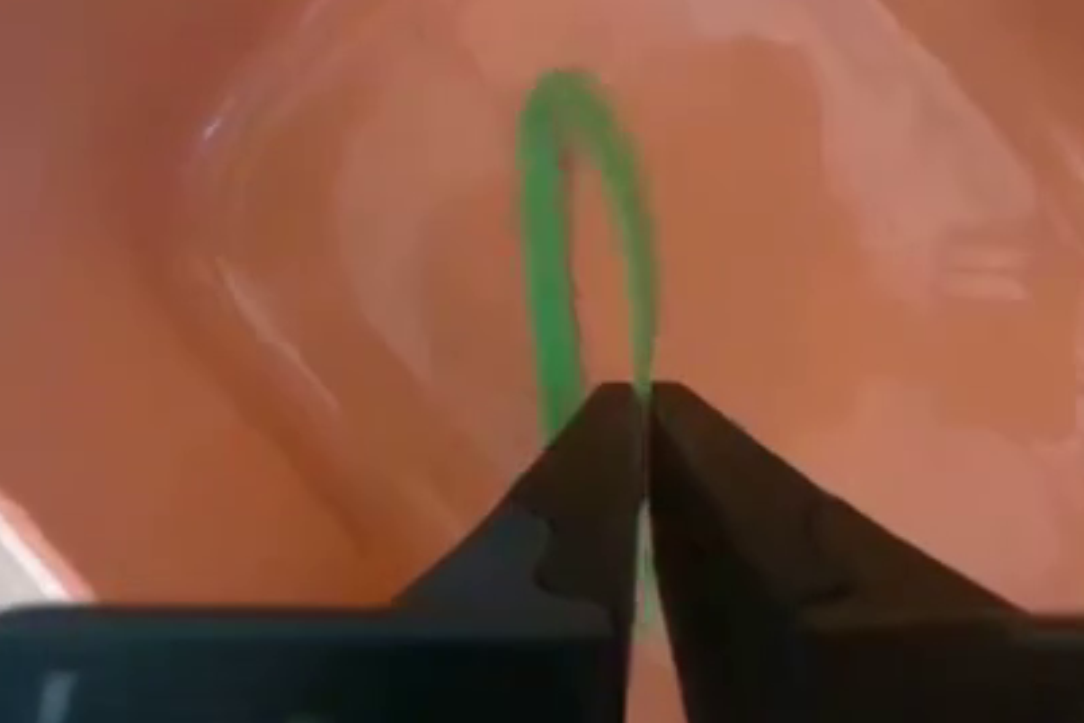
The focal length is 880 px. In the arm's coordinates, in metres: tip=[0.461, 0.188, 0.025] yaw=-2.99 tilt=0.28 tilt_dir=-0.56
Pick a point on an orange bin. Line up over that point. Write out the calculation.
Orange bin: pixel (993, 25)
Spot straight below the gripper: (659, 357)
Gap right in the image ≈ 0.045 m
Gap up in the image ≈ 0.049 m
Image right, in the arm's axes = (cos(yaw), sin(yaw)) = (cos(-2.99), sin(-2.99)) = (-0.989, -0.151)
Image up, in the arm's axes = (-sin(yaw), cos(yaw)) = (0.151, -0.989)
Move = gap right · image right + gap up · image up = 0.045 · (-0.989, -0.151) + 0.049 · (0.151, -0.989) = (-0.037, -0.055) m
New position = tip + move = (0.461, 0.188) + (-0.037, -0.055) = (0.424, 0.133) m
Length of the move = √((-0.037)² + (-0.055)²) = 0.066 m
Lined up already (within 0.02 m)? 0.066 ≥ 0.02, so no
